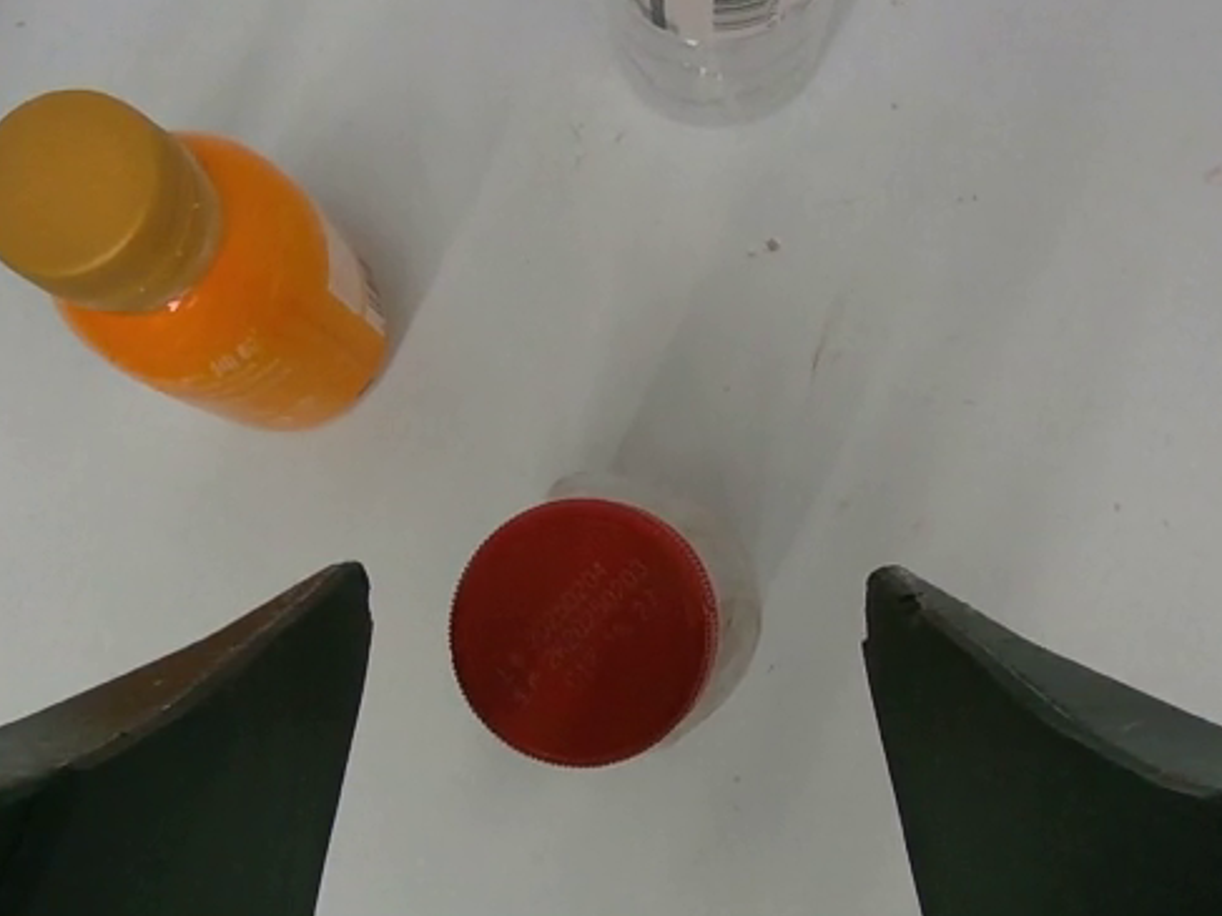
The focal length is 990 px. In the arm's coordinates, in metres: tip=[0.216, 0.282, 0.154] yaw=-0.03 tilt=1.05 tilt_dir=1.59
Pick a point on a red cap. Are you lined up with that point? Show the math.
Red cap: at (585, 628)
Going straight down, the gripper lands at: (613, 588)
Error right in the image ≈ -0.003 m
Error up in the image ≈ -0.006 m
Image right, in the arm's axes = (cos(yaw), sin(yaw)) = (cos(-0.03), sin(-0.03)) = (1.000, -0.030)
Image up, in the arm's axes = (-sin(yaw), cos(yaw)) = (0.030, 1.000)
Move = error right × image right + error up × image up = -0.003 × (1.000, -0.030) + (-0.006) × (0.030, 1.000) = (-0.003, -0.006) m
Target = tip + move = (0.216, 0.282) + (-0.003, -0.006) = (0.213, 0.276) m
Distance to move = √((-0.003)² + (-0.006)²) = 0.007 m
Lined up (within 0.02 m)? 0.007 < 0.02, so yes
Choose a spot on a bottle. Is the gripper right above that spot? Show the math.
Bottle: at (184, 257)
Going straight down, the gripper lands at: (613, 588)
Error right in the image ≈ -0.091 m
Error up in the image ≈ 0.069 m
Image right, in the arm's axes = (cos(yaw), sin(yaw)) = (cos(-0.03), sin(-0.03)) = (1.000, -0.030)
Image up, in the arm's axes = (-sin(yaw), cos(yaw)) = (0.030, 1.000)
Move = error right × image right + error up × image up = -0.091 × (1.000, -0.030) + 0.069 × (0.030, 1.000) = (-0.089, 0.072) m
Target = tip + move = (0.216, 0.282) + (-0.089, 0.072) = (0.127, 0.354) m
Distance to move = √((-0.089)² + 0.072²) = 0.114 m
Lined up (within 0.02 m)? 0.114 ≥ 0.02, so no
